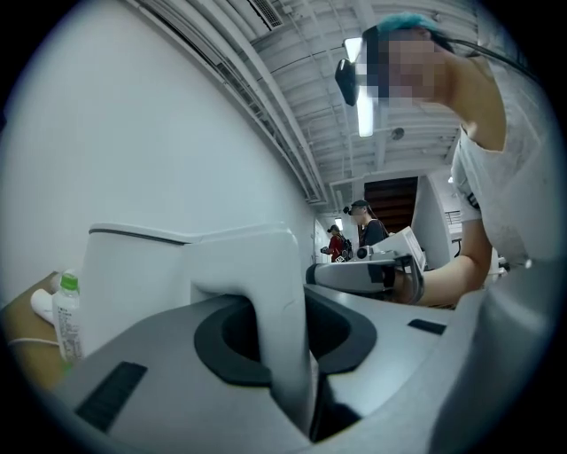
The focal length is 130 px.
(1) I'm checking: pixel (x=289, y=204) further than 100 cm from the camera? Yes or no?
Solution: Yes
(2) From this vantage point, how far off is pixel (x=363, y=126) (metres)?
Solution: 1.195
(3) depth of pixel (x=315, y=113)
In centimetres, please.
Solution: 145.4
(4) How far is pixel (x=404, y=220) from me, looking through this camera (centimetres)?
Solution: 242.8
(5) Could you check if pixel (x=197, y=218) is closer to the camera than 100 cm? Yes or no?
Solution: Yes
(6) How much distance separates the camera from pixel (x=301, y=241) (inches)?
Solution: 97.9
